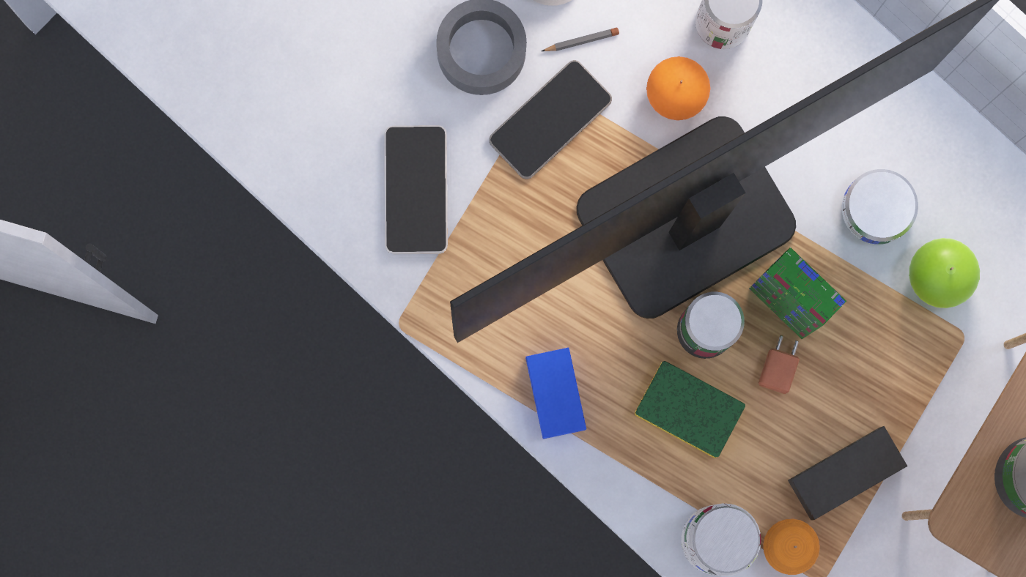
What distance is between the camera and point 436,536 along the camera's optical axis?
3.63 metres

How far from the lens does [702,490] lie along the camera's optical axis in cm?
276.1

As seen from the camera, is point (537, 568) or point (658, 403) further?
point (537, 568)

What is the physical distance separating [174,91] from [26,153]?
95.0cm

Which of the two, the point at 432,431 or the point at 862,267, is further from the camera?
the point at 432,431

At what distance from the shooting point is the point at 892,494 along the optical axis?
276.6cm

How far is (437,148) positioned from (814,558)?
643 mm

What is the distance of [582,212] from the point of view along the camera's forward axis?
2784 mm

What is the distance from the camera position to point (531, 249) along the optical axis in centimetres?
278.9

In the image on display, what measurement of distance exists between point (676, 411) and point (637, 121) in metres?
0.35

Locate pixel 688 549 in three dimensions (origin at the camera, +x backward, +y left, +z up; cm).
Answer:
(-267.1, -19.6, -29.2)

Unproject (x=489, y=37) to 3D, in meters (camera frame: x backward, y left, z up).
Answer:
(-2.818, 0.027, 0.296)

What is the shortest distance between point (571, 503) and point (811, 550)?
97.2 cm

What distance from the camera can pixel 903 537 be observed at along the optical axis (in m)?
2.76

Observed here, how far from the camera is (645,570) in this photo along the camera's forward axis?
142.97 inches

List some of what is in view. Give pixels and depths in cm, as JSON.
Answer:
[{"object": "can", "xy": [879, 206], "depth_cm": 276.7}, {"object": "plug", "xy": [779, 369], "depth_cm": 275.3}]

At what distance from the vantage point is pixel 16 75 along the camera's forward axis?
370.0cm

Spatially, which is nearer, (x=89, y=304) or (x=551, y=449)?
(x=551, y=449)
